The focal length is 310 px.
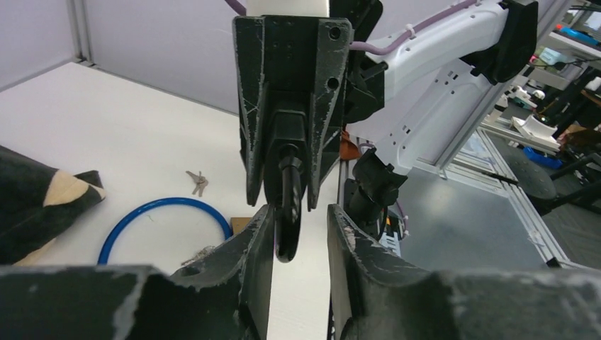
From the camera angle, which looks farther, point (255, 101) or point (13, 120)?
point (13, 120)

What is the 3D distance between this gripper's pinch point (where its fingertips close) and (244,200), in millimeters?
440

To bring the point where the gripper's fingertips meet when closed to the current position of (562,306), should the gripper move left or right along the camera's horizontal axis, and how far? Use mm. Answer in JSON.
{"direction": "right", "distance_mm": 29}

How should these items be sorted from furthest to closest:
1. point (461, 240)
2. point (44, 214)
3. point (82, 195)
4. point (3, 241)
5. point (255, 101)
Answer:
point (461, 240)
point (82, 195)
point (44, 214)
point (3, 241)
point (255, 101)

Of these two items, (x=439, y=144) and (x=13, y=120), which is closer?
(x=13, y=120)

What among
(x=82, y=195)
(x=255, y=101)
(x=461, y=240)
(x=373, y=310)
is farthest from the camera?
(x=461, y=240)

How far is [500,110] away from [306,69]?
132.3 centimetres

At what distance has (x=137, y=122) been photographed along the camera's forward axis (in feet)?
2.119

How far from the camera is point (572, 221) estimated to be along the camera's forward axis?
2.515 m

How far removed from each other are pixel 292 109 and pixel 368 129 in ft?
2.285

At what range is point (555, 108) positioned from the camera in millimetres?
1188

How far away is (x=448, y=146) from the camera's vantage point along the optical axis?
2.783ft

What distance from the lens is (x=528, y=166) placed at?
1.423m

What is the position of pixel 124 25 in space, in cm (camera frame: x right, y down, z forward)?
(-45.2, -36.4, 75.7)

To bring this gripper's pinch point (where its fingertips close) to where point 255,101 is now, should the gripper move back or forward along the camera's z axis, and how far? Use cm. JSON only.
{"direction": "forward", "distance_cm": 4.7}

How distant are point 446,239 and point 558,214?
259.3 centimetres

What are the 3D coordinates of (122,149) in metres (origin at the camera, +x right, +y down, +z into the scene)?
(-0.348, -0.043, 0.578)

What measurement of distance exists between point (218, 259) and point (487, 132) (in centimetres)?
140.2

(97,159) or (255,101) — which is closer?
(255,101)

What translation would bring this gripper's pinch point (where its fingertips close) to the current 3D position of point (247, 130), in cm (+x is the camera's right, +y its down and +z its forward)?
(-3.4, -4.4, 4.2)

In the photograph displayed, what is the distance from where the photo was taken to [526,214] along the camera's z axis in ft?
2.740

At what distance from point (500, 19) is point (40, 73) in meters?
0.896

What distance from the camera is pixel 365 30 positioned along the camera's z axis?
308 mm

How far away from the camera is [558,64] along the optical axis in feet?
2.709

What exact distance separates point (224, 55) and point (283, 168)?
2.344 ft

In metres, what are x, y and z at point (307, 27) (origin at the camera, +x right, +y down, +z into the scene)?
(0.001, -0.096, 0.205)

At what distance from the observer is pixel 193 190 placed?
1.817ft
